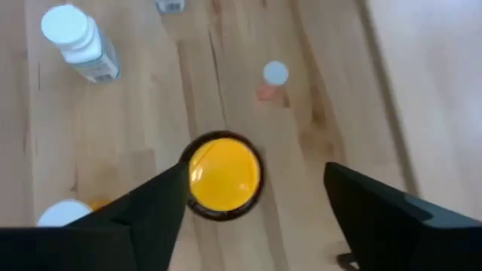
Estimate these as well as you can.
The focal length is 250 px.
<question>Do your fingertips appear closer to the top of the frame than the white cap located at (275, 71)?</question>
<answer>no</answer>
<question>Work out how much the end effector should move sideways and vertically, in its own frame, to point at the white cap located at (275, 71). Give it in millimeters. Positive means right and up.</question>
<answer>27, 26</answer>
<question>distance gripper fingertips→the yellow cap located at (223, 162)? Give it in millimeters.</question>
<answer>54</answer>
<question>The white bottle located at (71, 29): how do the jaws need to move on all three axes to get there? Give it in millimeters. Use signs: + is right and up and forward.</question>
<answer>-163, 67, 144</answer>
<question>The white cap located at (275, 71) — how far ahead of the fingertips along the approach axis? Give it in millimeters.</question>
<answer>168</answer>
